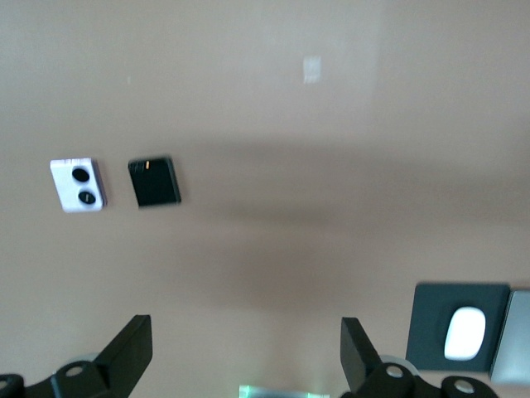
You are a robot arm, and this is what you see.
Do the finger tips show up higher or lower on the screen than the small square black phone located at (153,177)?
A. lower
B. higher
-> A
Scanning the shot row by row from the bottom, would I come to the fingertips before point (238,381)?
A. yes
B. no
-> B
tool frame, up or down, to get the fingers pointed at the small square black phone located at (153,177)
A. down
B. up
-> B
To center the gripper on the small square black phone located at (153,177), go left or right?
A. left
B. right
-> A
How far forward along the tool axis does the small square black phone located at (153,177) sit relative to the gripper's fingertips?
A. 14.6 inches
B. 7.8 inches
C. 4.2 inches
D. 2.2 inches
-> A
